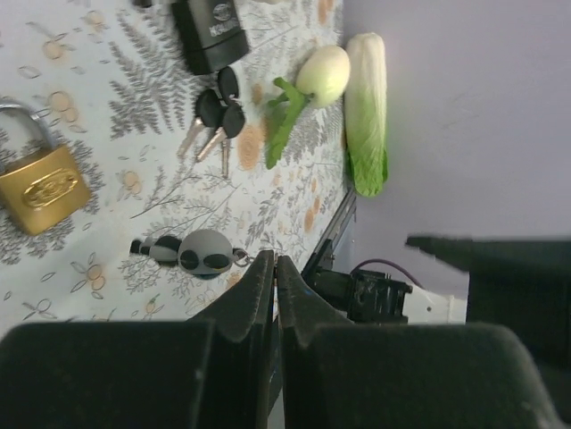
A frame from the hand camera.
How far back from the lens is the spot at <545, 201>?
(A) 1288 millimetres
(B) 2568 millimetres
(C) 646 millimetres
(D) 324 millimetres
C
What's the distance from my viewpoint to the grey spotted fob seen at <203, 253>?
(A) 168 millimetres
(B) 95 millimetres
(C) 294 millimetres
A
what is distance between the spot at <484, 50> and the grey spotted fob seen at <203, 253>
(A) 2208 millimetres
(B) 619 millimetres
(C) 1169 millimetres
B
